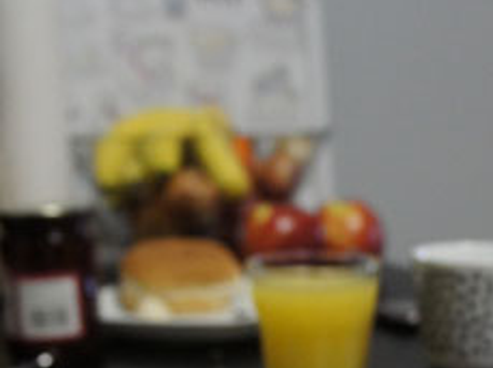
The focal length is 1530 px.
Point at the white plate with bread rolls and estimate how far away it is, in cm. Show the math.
Pixel: (179, 293)
Edges: (100, 291), (250, 293)
Size in pixels = √((250 - 100)² + (293 - 291)²) = 150 px
True size ≈ 11.9 cm
Depth = focal length × true size / size in pixels = 1530 × 11.9 / 150 = 121.4 cm
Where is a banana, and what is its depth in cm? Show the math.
Pixel: (166, 149)
Edges: (95, 149), (235, 151)
Size in pixels = √((235 - 95)² + (151 - 149)²) = 140 px
True size ≈ 13.2 cm
Depth = focal length × true size / size in pixels = 1530 × 13.2 / 140 = 144.3 cm
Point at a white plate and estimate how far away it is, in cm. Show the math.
Pixel: (175, 323)
Edges: (97, 313), (257, 330)
Size in pixels = √((257 - 97)² + (330 - 313)²) = 161 px
True size ≈ 12.0 cm
Depth = focal length × true size / size in pixels = 1530 × 12.0 / 161 = 114.0 cm
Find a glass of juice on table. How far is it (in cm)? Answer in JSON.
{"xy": [315, 326], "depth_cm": 102.6}
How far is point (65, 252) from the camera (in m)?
1.081
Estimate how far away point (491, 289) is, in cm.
105.8
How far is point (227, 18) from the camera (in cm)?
158.9
